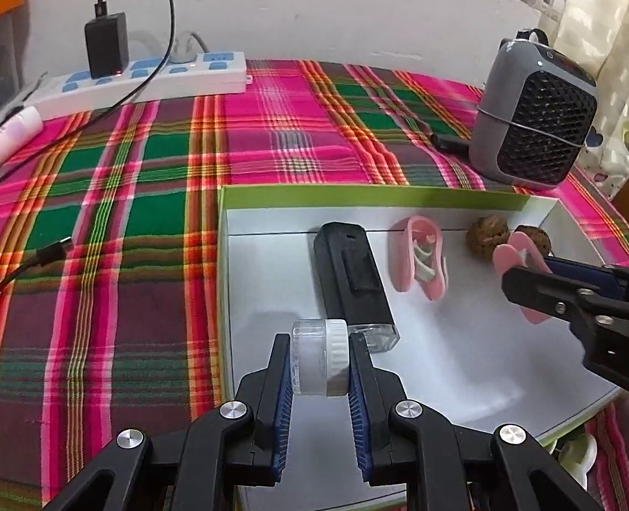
1. How far is the spot at [421, 124] from me, looking through this camera?
approx. 12.6 inches
2. Answer this for the image: the spot at [153, 1] closer to the camera than the spot at [437, 442]? Answer yes or no.
no
3. Could you tell me how far apart the spot at [453, 2] and the spot at [421, 124] really are?
approx. 12.9 inches
